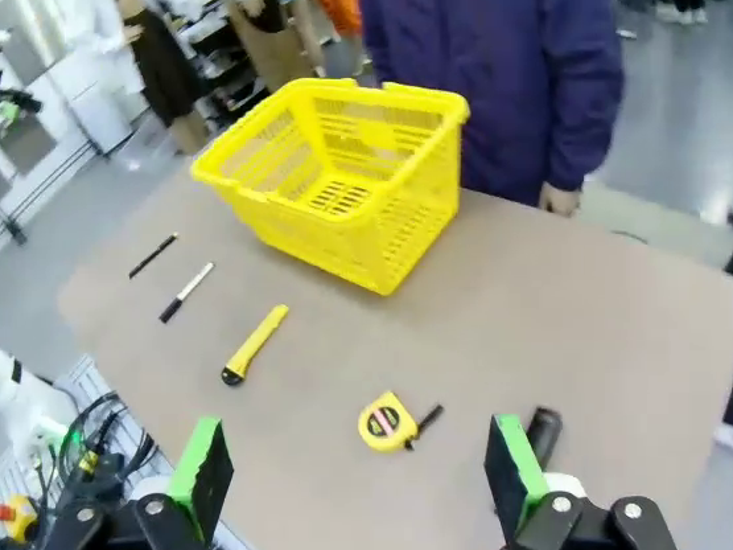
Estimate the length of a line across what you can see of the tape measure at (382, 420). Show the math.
Real size ≈ 7.5 cm
Endpoints: (361, 415), (422, 431)
Apparent size = √((422 - 361)² + (431 - 415)²) = 63 px
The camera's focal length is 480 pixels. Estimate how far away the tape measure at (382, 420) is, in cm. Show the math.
Distance from the camera = focal length · real size / apparent size = 480 · 7.5 / 63 = 57.1 cm
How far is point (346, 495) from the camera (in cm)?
52.3
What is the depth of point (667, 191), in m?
1.54
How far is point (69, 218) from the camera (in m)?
3.12
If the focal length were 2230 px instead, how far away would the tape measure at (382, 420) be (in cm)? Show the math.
Distance from the camera = focal length · real size / apparent size = 2230 · 7.5 / 63 = 265.5 cm
